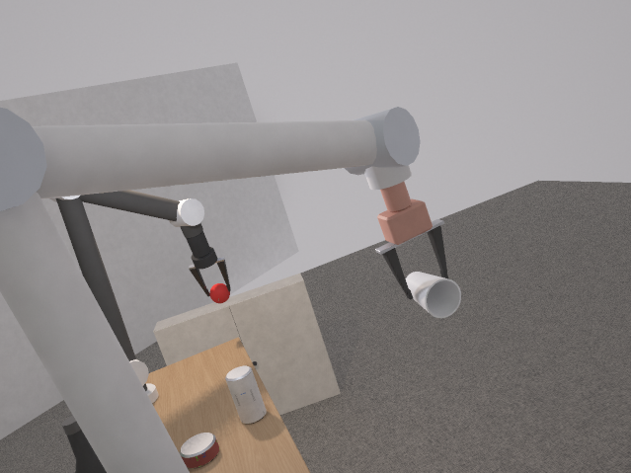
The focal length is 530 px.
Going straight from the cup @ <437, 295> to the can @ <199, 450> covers 0.618 metres.
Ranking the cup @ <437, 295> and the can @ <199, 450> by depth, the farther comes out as the can.
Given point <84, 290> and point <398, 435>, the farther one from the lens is point <398, 435>.
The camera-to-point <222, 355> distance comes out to 1.728 metres.
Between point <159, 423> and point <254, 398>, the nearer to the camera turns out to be point <159, 423>.
